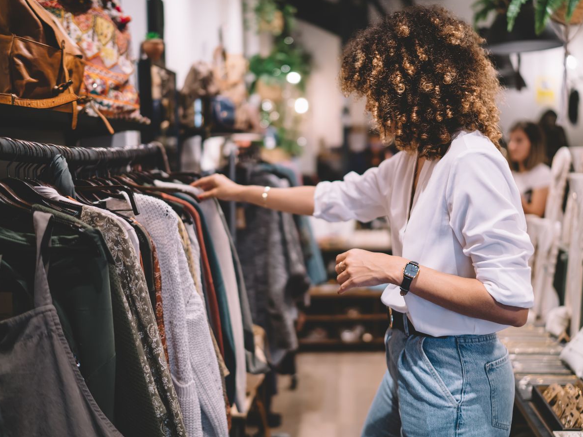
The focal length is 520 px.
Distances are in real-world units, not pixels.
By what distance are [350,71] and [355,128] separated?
17.4 feet

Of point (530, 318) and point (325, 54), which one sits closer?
point (530, 318)

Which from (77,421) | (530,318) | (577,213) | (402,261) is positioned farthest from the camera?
(530,318)

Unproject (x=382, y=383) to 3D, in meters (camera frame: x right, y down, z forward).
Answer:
(0.27, 0.49, 1.54)

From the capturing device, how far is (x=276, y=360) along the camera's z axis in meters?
2.91

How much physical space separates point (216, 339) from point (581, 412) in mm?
1107

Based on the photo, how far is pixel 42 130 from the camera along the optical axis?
65.2 inches

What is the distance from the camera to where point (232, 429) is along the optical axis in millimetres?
2291

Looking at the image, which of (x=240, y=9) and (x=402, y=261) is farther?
(x=240, y=9)

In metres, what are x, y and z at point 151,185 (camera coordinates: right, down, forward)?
(-0.46, -0.11, 1.69)

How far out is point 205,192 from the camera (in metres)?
1.84

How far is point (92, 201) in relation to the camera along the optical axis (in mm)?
1355

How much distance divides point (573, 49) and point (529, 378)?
11.1 feet

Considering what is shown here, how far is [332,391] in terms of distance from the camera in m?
3.81

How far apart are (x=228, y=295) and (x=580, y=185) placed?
1513mm

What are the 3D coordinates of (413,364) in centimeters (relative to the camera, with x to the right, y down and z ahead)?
(31, 37, 132)

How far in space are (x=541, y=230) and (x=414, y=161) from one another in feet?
4.69

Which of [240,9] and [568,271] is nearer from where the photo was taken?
[568,271]

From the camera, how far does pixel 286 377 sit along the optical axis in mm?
4147

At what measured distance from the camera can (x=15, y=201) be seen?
105cm

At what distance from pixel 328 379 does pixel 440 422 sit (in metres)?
2.86

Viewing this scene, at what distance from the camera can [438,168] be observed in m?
1.25

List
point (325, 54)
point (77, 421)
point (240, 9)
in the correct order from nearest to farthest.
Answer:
point (77, 421) < point (240, 9) < point (325, 54)
